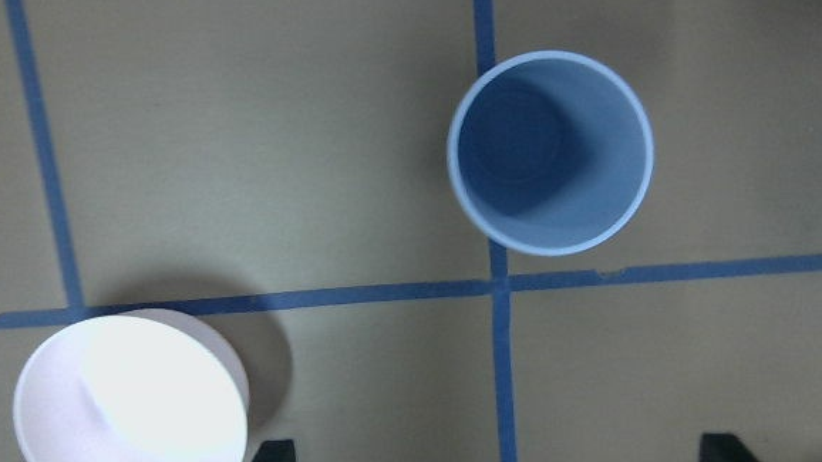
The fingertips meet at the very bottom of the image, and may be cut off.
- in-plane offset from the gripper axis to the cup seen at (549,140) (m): right 0.043, up 0.075
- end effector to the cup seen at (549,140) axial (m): 0.200
